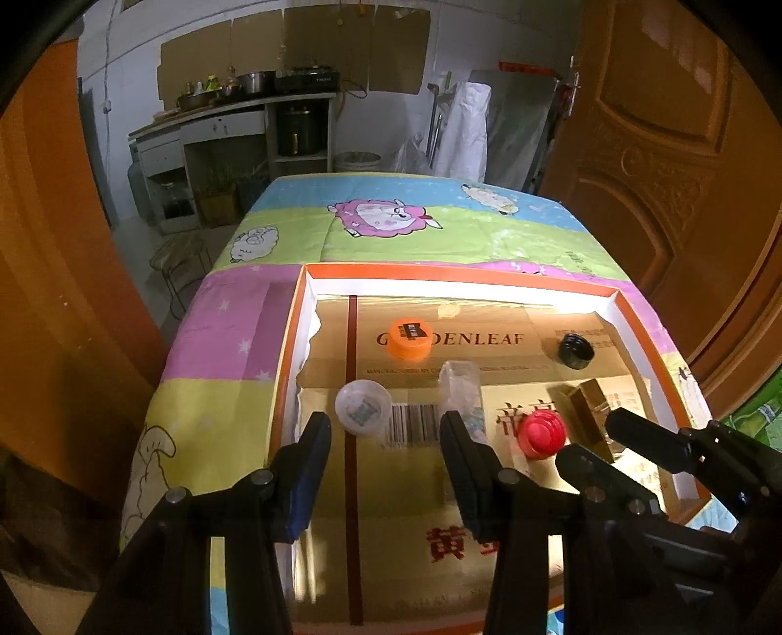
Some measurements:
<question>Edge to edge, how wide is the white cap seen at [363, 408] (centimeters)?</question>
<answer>Probably around 3.1 centimeters.</answer>
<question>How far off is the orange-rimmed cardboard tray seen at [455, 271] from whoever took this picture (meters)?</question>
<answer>Close to 0.223 meters.</answer>
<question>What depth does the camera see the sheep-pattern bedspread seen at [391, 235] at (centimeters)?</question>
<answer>Maybe 31.0 centimeters.</answer>
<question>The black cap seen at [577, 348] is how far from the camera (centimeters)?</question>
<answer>The depth is 20.1 centimeters.</answer>
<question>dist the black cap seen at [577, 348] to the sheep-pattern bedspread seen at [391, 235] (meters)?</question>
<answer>Just about 0.217 meters.</answer>
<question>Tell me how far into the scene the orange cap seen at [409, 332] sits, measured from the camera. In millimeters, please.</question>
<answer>198 millimeters from the camera.</answer>
